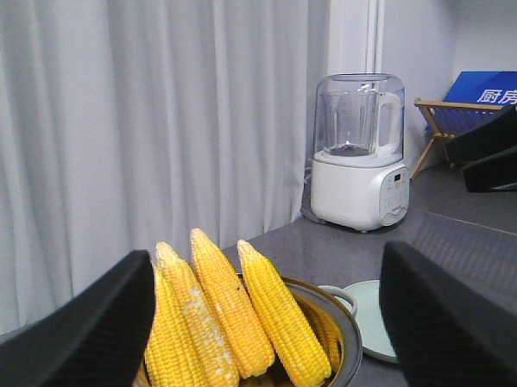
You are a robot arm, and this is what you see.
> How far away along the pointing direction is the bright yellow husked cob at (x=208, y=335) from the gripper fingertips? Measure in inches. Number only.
10.3
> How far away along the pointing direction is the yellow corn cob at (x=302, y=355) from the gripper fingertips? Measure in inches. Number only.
10.1
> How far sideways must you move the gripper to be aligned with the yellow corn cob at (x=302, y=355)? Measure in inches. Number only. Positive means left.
-1.8
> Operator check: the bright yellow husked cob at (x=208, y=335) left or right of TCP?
left
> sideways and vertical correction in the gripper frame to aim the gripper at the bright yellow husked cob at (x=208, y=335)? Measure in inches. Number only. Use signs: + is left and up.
(2.2, -10.5)
